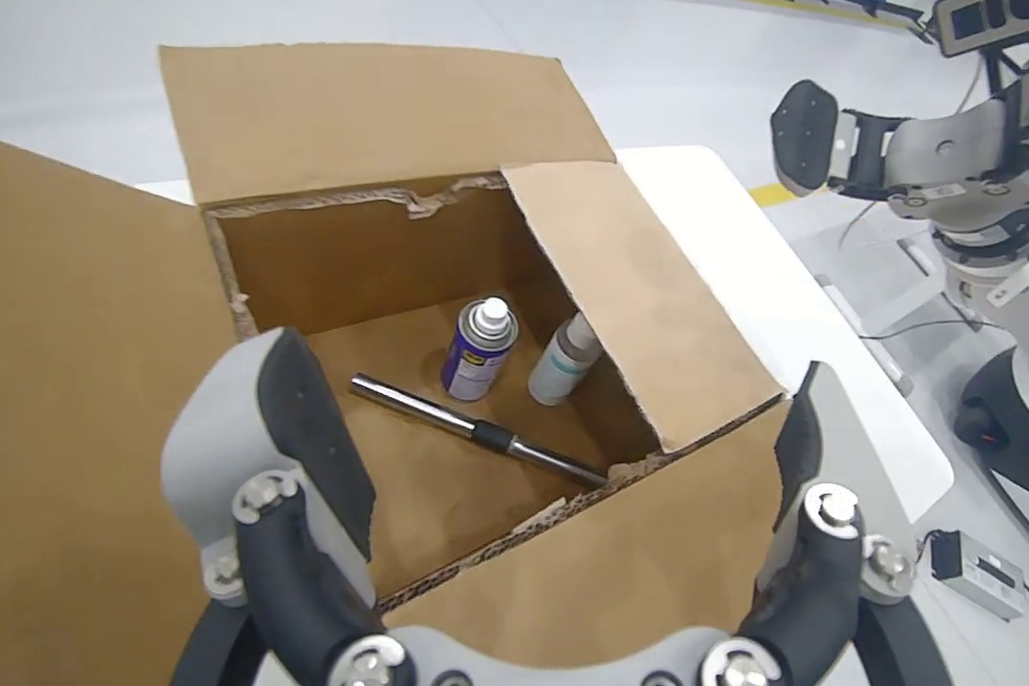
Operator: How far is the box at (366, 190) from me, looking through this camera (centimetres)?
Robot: approx. 31.9 cm
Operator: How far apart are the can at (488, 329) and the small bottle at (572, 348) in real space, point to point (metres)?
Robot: approx. 0.068 m
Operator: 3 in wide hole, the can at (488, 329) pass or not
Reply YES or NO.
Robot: YES
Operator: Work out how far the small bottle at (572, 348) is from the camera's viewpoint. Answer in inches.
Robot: approx. 15.1 in
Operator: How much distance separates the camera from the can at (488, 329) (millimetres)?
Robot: approx. 354 mm
